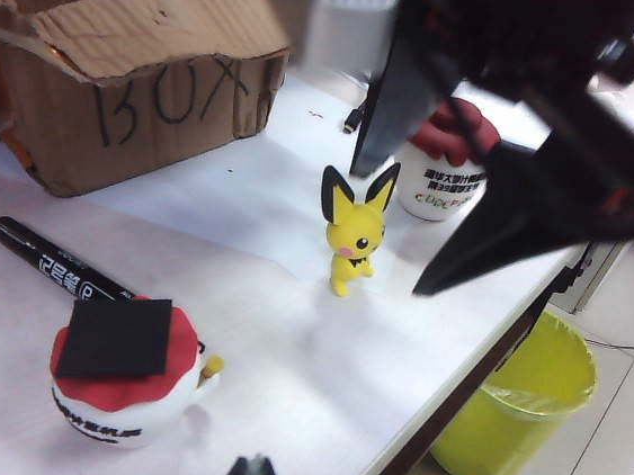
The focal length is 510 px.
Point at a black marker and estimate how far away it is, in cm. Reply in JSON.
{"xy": [50, 258], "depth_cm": 26.5}
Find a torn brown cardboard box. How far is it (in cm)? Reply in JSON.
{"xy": [95, 105], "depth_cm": 29.9}
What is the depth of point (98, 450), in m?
0.206
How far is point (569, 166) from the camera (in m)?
0.154
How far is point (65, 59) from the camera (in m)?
0.212
